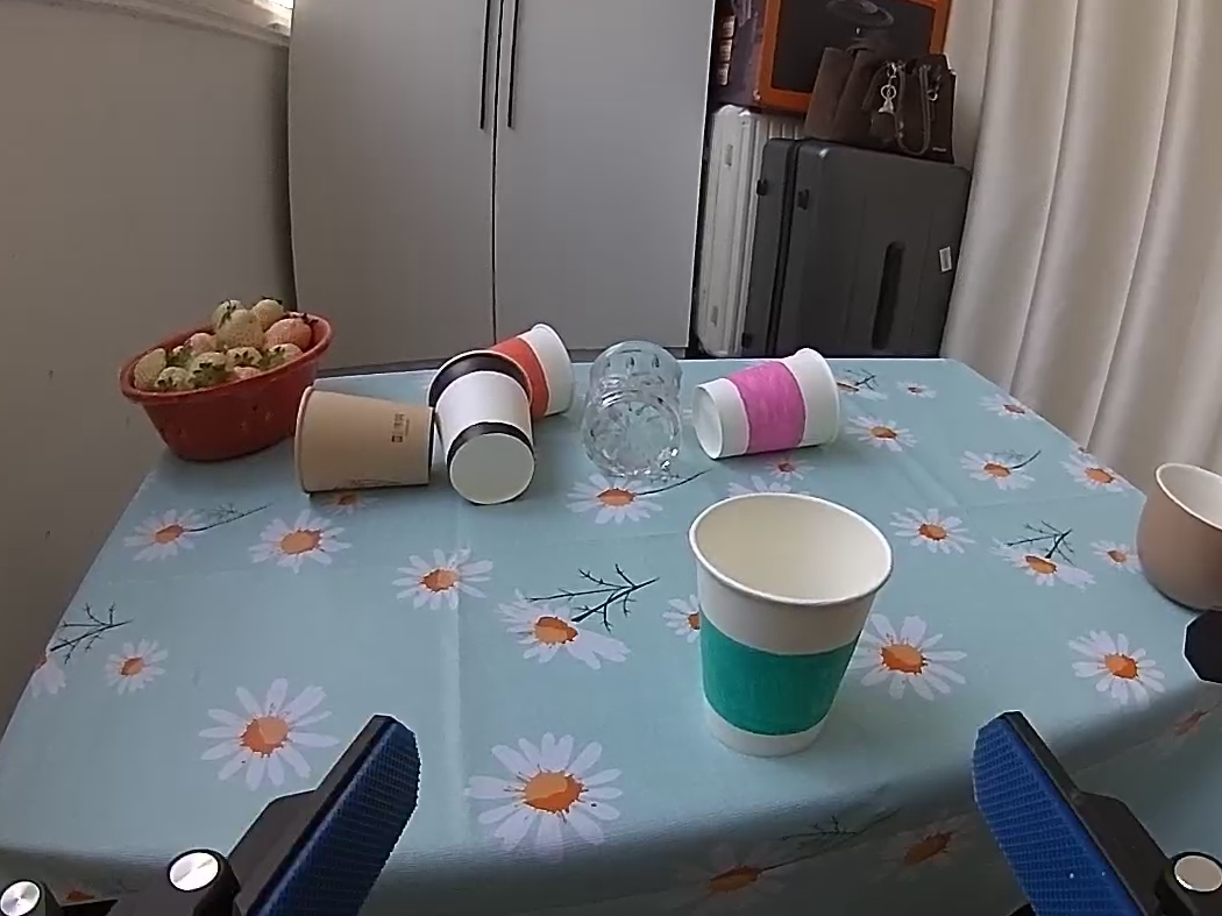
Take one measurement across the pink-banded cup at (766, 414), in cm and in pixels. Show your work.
Physical size ≈ 6.5 cm
Edges: (753, 364), (776, 452)
Apparent size = √((776 - 753)² + (452 - 364)²) = 91 px
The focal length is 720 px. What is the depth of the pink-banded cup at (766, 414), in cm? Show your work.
Depth = focal length × physical size / apparent size = 720 × 6.5 / 91 = 51.4 cm
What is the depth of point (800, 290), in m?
1.34
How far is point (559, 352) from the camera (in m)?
0.52
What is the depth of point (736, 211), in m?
1.54
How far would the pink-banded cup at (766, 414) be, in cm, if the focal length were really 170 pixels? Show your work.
Depth = focal length × physical size / apparent size = 170 × 6.5 / 91 = 12.1 cm
